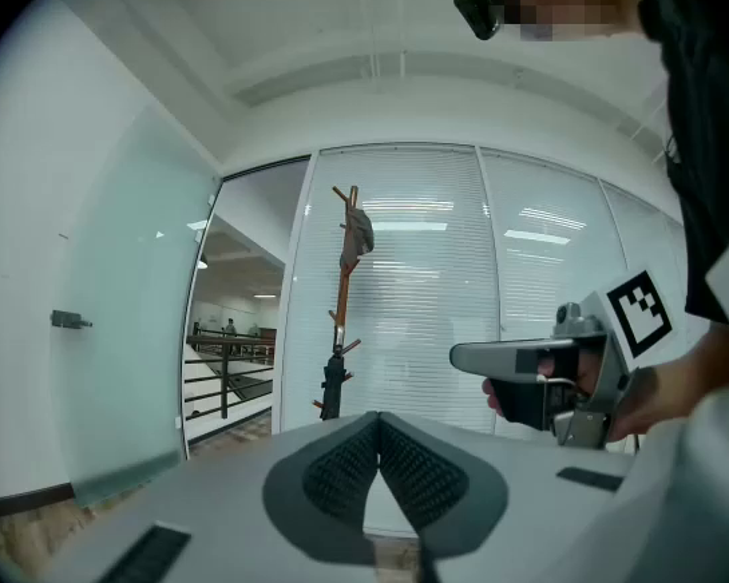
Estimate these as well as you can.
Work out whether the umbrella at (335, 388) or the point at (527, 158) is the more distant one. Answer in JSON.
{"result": "point at (527, 158)"}
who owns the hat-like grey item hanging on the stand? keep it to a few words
Can't tell from the photo
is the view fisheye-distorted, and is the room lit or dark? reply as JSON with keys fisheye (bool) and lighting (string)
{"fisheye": true, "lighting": "lit"}
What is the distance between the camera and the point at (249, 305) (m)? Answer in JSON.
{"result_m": 3.02}
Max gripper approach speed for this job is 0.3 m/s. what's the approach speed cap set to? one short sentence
The approach speed is capped at 0.3 m/s.
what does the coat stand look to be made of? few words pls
Brown wood, by the look of it
